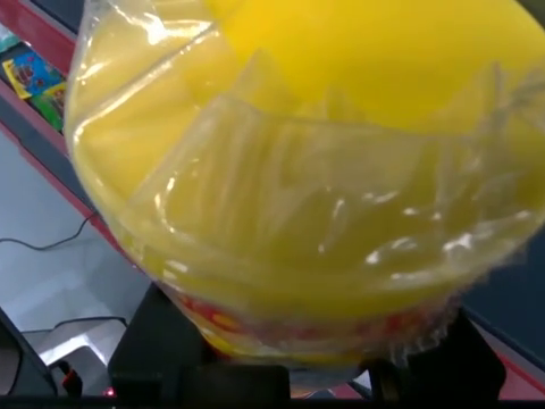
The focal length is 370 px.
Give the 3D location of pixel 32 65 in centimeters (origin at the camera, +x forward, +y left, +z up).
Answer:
(82.4, 54.9, 31.8)

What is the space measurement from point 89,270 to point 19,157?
52.1 cm

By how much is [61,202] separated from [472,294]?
1.293m

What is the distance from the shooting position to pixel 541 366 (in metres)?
0.218

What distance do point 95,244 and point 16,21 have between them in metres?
0.913

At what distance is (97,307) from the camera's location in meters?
1.110

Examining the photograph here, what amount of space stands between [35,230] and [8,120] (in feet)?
1.402

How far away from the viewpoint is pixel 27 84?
80.8 cm

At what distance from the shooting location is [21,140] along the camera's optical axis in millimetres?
1254

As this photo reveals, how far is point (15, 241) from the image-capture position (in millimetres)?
1175

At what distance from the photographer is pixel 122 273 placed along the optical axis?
1141 mm

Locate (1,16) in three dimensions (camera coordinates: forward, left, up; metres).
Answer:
(0.383, 0.289, 0.201)

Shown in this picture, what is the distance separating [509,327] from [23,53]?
107.9cm

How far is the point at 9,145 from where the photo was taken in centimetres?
130.5

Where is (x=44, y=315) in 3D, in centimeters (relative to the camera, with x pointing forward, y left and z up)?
(109.9, 69.4, -33.8)

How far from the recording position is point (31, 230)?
1.192 metres

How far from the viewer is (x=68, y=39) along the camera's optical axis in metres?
0.337
